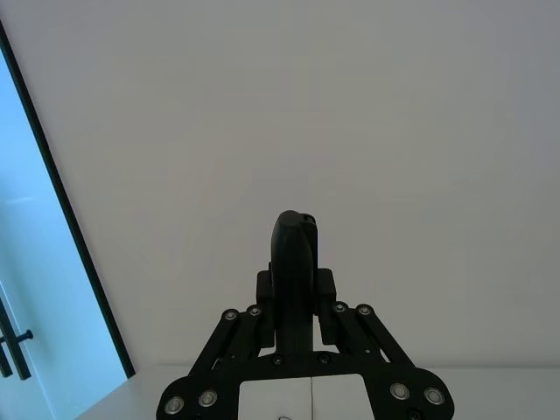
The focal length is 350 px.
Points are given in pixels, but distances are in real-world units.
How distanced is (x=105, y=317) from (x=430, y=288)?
2.515 feet

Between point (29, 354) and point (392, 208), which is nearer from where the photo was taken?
point (392, 208)

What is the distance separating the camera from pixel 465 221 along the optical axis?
48.2cm

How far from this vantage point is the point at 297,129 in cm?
53.9

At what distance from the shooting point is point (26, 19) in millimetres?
692

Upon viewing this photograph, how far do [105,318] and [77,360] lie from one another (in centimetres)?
38.9

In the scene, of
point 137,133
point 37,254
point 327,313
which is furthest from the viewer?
point 37,254

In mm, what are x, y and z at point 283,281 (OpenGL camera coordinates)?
(1, -31, -150)

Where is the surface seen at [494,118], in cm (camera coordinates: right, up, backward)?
(27.3, 11.7, -43.6)

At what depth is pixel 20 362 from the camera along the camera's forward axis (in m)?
1.23

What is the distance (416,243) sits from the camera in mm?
516

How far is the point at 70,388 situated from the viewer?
1167 mm

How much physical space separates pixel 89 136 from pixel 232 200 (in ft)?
1.17

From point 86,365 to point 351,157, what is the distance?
3.563ft

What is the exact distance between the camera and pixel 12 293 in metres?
1.15

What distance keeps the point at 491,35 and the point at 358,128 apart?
0.632ft

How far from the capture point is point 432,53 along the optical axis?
1.453 ft

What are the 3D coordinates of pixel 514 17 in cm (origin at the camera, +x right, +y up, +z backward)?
(27.5, 22.8, -40.3)

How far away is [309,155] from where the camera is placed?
0.54m

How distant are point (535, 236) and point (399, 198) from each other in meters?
0.18

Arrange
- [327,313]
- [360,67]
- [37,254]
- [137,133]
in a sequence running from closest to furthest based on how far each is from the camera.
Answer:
[327,313], [360,67], [137,133], [37,254]

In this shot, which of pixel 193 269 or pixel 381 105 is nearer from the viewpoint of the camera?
pixel 381 105
